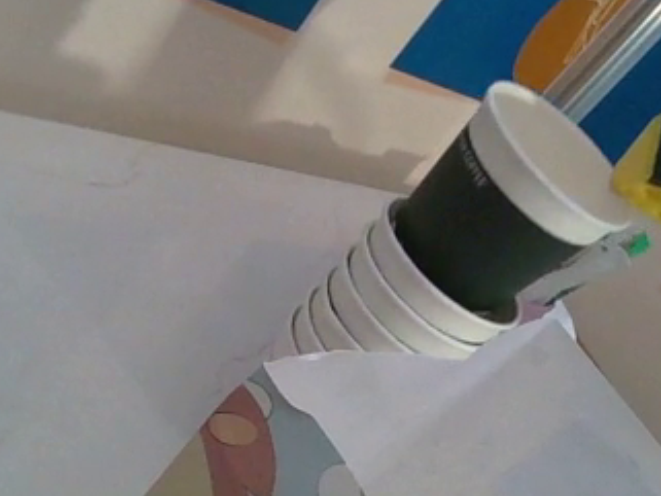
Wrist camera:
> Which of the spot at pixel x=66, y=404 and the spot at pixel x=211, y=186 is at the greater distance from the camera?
the spot at pixel x=211, y=186
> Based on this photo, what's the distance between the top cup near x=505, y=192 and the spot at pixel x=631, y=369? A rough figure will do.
0.63 metres
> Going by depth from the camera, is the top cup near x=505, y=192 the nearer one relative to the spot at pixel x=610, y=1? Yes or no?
yes
